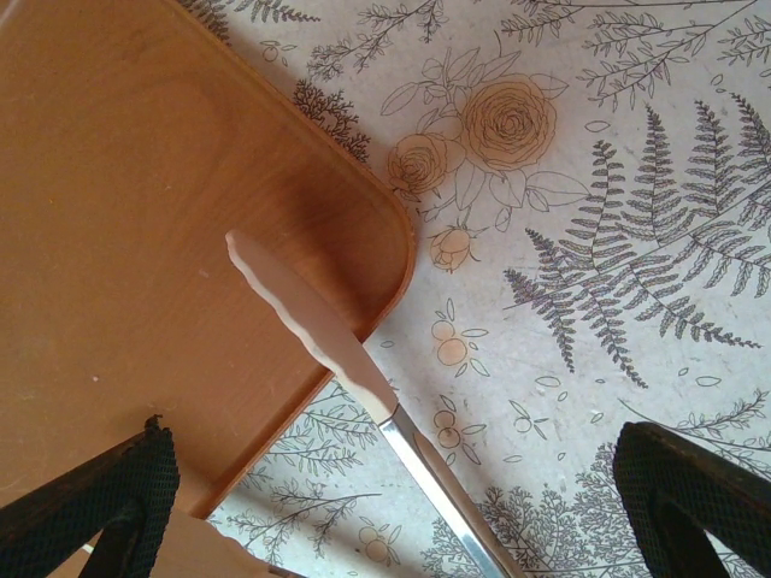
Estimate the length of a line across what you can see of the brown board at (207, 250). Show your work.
Real size ~ 22.5 cm
Endpoints: (207, 33), (207, 512)
Size in pixels = 512 - 33 = 479 px
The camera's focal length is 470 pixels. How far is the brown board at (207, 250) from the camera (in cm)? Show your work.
Depth = focal length * real size / size in pixels = 470 * 22.5 / 479 = 22.1 cm
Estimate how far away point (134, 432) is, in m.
0.230
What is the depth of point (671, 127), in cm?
18.3
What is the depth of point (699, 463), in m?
0.071
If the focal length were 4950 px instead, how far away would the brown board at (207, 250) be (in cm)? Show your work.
Depth = focal length * real size / size in pixels = 4950 * 22.5 / 479 = 232.5 cm
